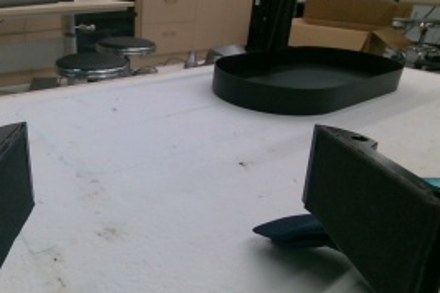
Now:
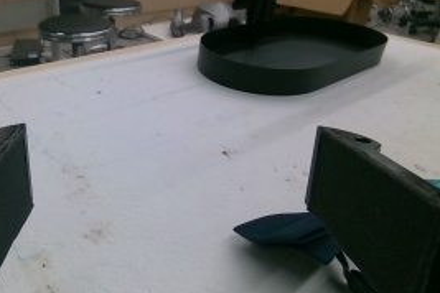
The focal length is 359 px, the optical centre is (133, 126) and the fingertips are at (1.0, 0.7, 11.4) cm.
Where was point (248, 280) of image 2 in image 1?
[270, 280]
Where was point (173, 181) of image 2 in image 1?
[189, 188]
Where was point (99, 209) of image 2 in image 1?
[114, 210]
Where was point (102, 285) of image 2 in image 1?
[116, 280]
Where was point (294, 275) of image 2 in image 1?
[320, 277]
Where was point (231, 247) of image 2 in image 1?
[251, 249]
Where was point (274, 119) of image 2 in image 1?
[291, 135]
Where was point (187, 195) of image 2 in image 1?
[203, 199]
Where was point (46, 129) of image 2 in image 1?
[62, 139]
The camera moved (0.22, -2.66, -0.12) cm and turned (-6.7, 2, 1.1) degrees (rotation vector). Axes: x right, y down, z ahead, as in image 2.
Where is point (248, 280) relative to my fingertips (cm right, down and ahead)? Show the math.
Same point in image 1: (270, 280)
Lens distortion: small
Without the rotation = (270, 280) rotated by (6.7, -2, -1.1) degrees = (253, 229)
Disparity in y = 229 − 280 = -51 px
Pixels from centre = 229 − 126 = 103 px
Depth = (focal length × move down − pixels from centre × move ahead) ÷ disparity = (359 × (-2.66) − 103 × (-0.12)) ÷ (-51) = (-954.94 − (-12.36)) ÷ (-51) = -942.58 ÷ (-51) = 18.5 cm
Right of the camera = (x − centre x) × depth ÷ focal length = (248 − 133) × 18.5 ÷ 359 = 5.9 cm
Down from the camera = (y − centre y) × depth ÷ focal length = (280 − 126) × 18.5 ÷ 359 = 7.9 cm
Offset = (right, down, depth) − fingertips = (5.9, 7.9, 18.5) − (1.0, 0.7, 11.4) = (4.9, 7.2, 7.1) cm
Between the fingers? no
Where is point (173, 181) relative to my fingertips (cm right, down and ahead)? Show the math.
Same point in image 1: (189, 188)
Lens distortion: small
Without the rotation = (189, 188) rotated by (6.7, -2, -1.1) degrees = (176, 144)
Disparity in y = 144 − 181 = -37 px
Pixels from centre = 144 − 126 = 18 px
Depth = (focal length × move down − pixels from centre × move ahead) ÷ disparity = (359 × (-2.66) − 18 × (-0.12)) ÷ (-37) = (-954.94 − (-2.16)) ÷ (-37) = -952.78 ÷ (-37) = 25.8 cm
Right of the camera = (x − centre x) × depth ÷ focal length = (173 − 133) × 25.8 ÷ 359 = 2.9 cm
Down from the camera = (y − centre y) × depth ÷ focal length = (181 − 126) × 25.8 ÷ 359 = 4.0 cm
Offset = (right, down, depth) − fingertips = (2.9, 4.0, 25.8) − (1.0, 0.7, 11.4) = (1.9, 3.3, 14.4) cm
Between the fingers? no
